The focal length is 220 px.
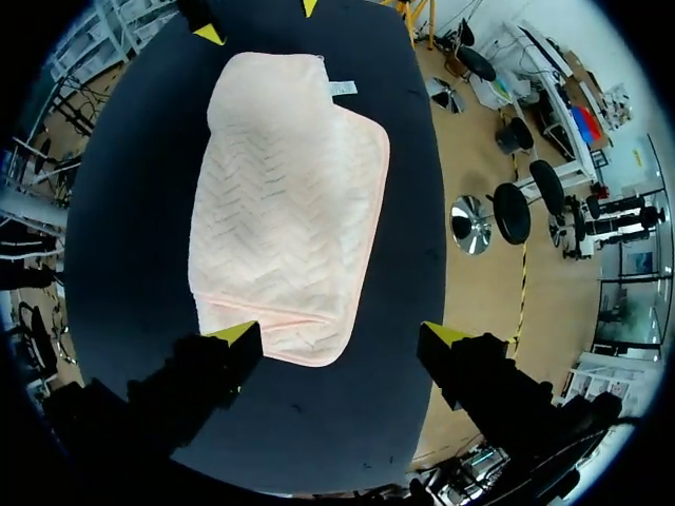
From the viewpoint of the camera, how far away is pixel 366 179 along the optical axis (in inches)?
10.32

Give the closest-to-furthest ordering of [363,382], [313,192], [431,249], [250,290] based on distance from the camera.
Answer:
[250,290] < [313,192] < [363,382] < [431,249]

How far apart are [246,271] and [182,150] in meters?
0.20

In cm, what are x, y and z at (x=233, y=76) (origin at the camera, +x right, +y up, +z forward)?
(-14.5, 23.1, 20.2)

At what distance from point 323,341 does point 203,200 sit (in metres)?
0.21

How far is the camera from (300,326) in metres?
0.23

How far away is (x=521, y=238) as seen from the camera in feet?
2.77

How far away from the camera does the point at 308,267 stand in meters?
0.22

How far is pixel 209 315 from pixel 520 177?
218.0cm

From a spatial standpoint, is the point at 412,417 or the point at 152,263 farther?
the point at 412,417

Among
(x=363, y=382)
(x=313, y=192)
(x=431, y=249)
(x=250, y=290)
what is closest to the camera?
(x=250, y=290)

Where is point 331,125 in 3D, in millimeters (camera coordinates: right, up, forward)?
(-13, 147, 235)

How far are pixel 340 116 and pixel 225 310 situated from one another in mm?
274

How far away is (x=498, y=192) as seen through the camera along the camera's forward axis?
0.86 meters

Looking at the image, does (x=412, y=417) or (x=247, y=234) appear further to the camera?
(x=412, y=417)

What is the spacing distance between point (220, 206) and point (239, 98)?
0.464ft

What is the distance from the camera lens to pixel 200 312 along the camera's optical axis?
0.618 feet

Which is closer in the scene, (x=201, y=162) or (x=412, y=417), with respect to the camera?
(x=201, y=162)

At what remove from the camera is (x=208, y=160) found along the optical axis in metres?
0.20

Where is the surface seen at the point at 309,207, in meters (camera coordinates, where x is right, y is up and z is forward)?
(-0.034, 0.044, 0.226)

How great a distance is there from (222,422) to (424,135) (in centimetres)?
52.3

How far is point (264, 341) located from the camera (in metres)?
0.23

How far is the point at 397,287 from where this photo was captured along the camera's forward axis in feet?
0.88
